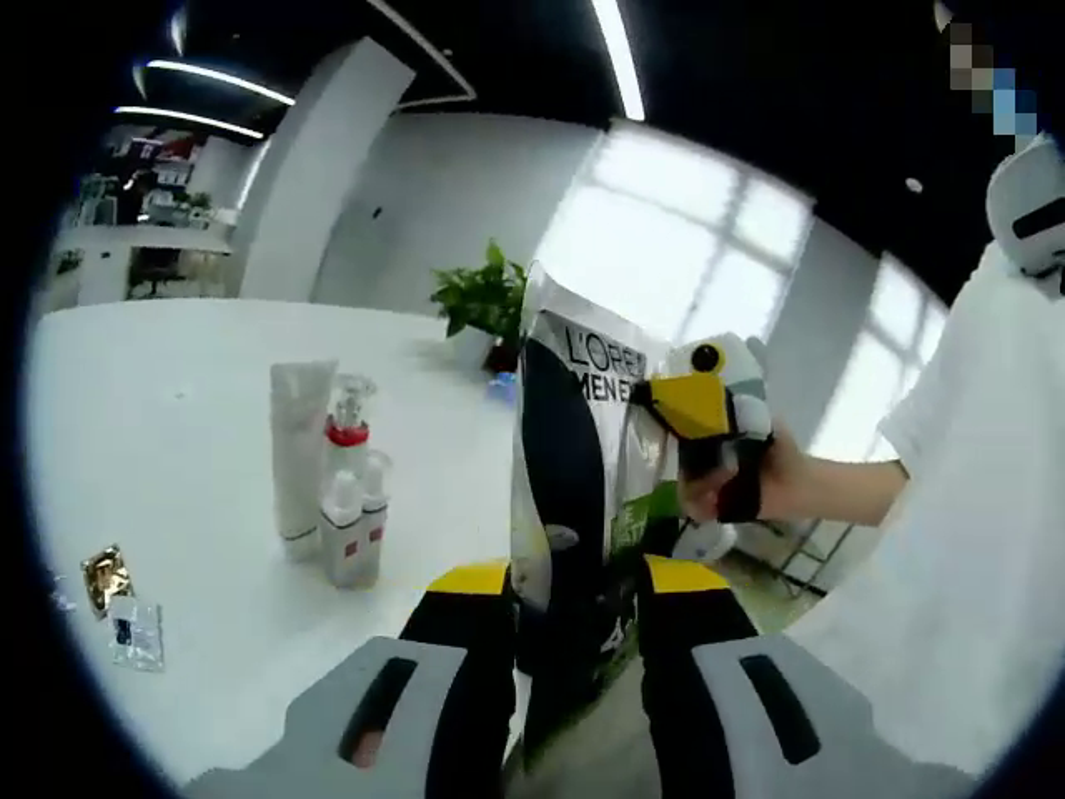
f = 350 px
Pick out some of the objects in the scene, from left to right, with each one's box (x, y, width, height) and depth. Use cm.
1. white squeeze tube: [270, 361, 68, 200]; 18.9 cm
2. small white bottle: [318, 469, 48, 119]; 21.7 cm
3. small white bottle: [353, 449, 38, 139]; 24.7 cm
4. green potted plant: [431, 240, 95, 131]; 90.8 cm

